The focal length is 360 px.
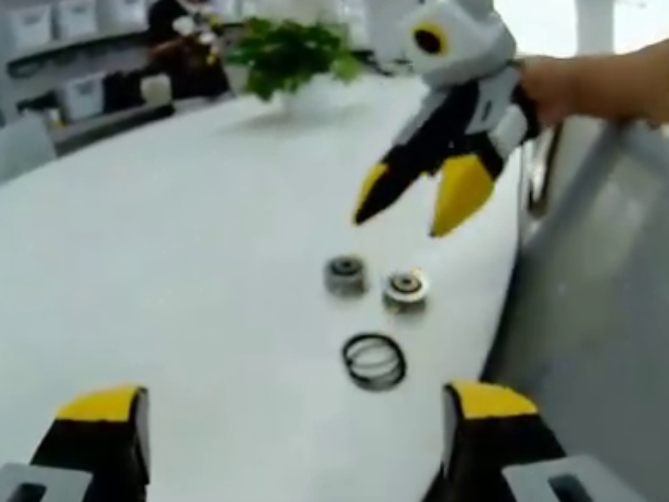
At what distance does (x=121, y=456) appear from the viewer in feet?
0.223

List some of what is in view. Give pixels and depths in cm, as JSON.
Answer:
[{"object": "table", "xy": [157, 244], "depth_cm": 42.2}]

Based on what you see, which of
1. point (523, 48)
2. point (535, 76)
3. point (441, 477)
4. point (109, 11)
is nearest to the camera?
point (441, 477)

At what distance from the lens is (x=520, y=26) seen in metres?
3.766

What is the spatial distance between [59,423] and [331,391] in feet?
0.651

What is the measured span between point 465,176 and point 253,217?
0.338 m

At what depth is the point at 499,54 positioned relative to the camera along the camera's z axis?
209 millimetres

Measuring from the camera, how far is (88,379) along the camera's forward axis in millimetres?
241

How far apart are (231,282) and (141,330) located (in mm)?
103

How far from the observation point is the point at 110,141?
3.175ft

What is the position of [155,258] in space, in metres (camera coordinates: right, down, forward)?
(-0.210, 0.012, 0.396)

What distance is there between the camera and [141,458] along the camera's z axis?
0.266ft

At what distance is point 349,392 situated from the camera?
248 mm

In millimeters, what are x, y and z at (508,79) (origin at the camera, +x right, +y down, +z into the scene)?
(124, -114, 213)

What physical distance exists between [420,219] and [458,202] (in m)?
0.262

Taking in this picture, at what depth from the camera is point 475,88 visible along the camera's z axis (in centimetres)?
23.4

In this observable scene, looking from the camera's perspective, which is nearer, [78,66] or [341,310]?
[341,310]

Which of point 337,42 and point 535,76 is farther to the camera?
point 337,42
